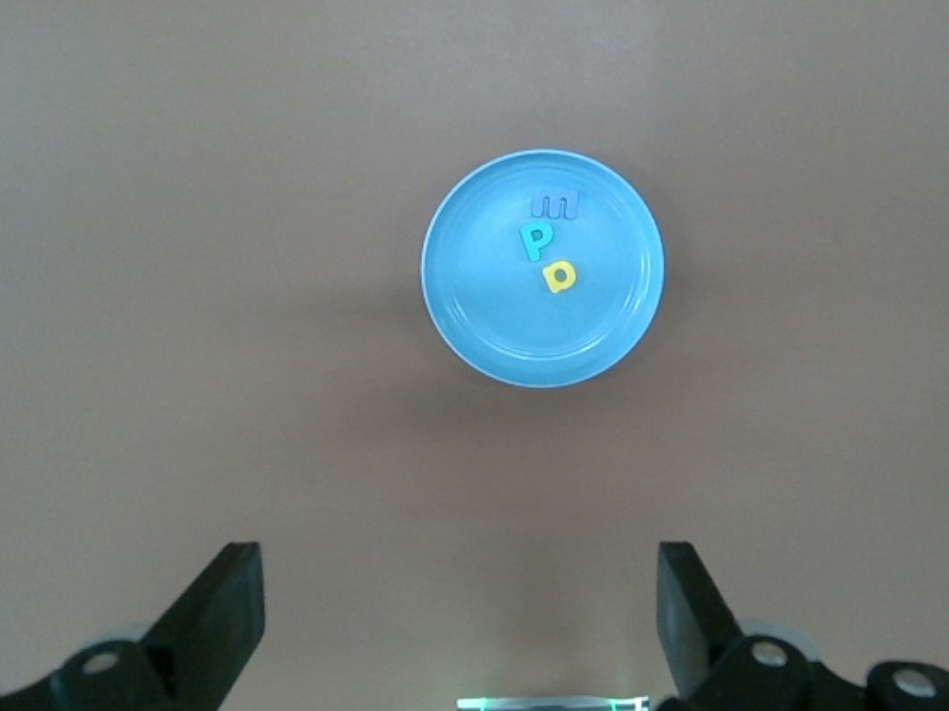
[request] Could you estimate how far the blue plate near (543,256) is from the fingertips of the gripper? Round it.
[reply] About 16 inches
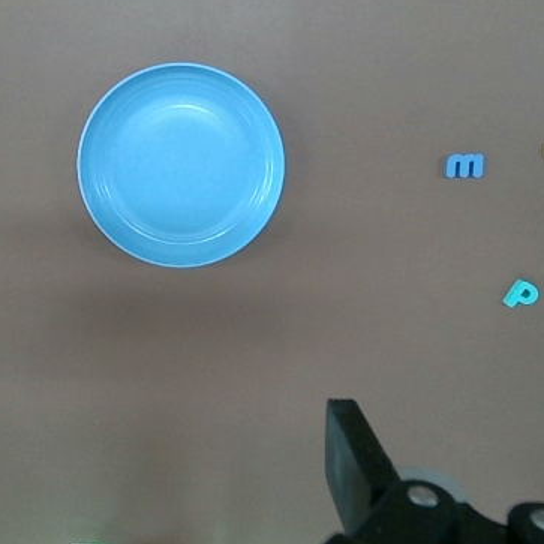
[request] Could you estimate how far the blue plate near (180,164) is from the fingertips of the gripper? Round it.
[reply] About 16 inches
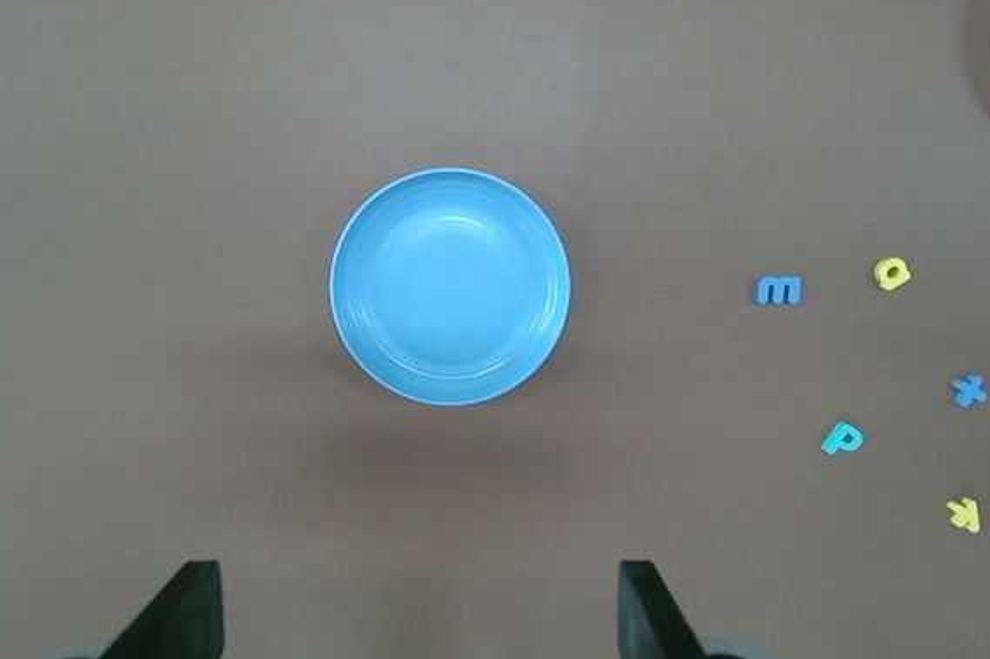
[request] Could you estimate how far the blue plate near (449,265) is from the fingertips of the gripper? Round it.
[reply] About 16 inches
